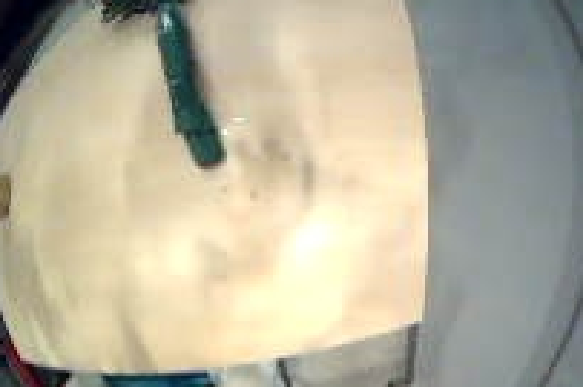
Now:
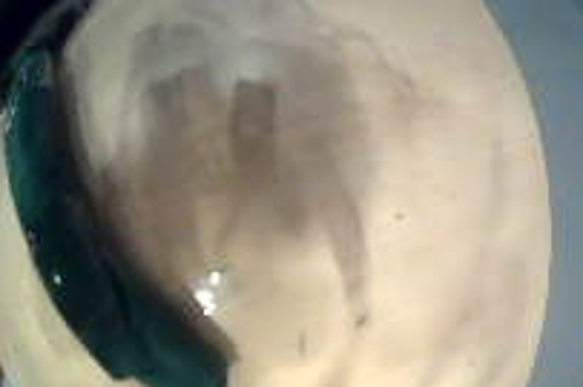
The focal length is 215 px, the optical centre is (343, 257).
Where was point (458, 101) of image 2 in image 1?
[352, 87]
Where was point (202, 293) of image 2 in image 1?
[230, 127]
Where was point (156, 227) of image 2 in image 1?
[224, 102]
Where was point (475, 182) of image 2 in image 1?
[352, 119]
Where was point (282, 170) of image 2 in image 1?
[273, 96]
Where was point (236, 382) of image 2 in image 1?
[224, 170]
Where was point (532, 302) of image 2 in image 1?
[401, 208]
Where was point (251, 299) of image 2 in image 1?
[247, 134]
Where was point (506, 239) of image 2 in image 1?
[372, 153]
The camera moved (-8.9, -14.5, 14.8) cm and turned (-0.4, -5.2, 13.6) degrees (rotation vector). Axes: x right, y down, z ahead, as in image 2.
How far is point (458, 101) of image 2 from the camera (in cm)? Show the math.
Same point in image 1: (352, 87)
Lens distortion: too large to triangulate
Estimated depth ≈ 9.9 cm
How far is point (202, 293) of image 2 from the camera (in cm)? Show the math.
Same point in image 1: (230, 127)
Lens distortion: too large to triangulate
Estimated depth ≈ 8.7 cm
